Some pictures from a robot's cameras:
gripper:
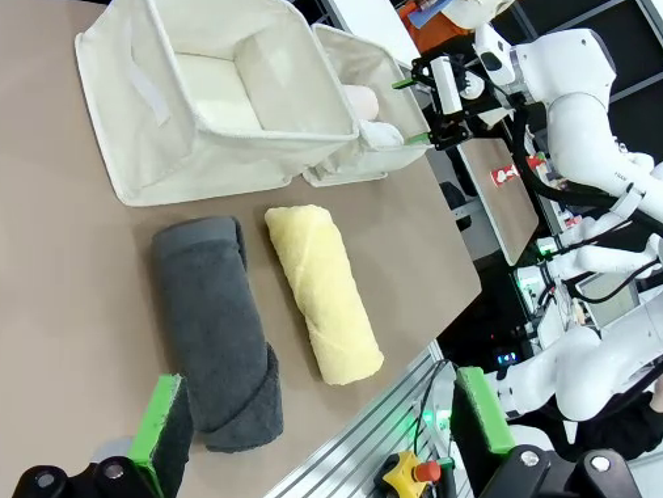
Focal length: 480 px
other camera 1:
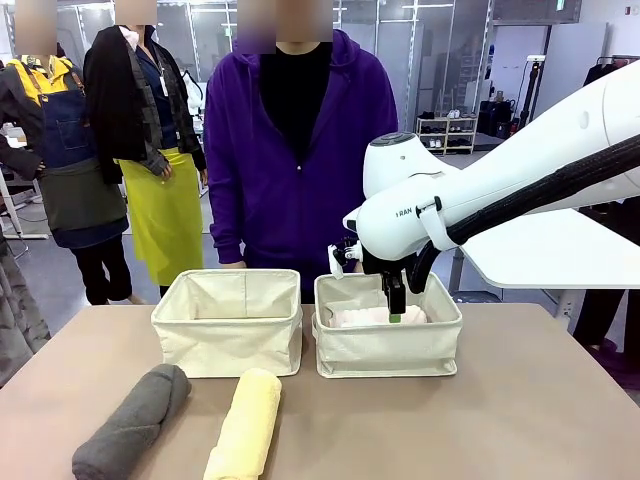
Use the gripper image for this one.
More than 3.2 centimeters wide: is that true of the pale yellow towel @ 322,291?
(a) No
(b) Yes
b
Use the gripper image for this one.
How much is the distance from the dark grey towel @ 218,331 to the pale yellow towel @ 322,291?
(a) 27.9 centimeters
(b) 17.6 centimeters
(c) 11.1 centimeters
b
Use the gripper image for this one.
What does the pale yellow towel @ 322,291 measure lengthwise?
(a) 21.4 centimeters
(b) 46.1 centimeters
a
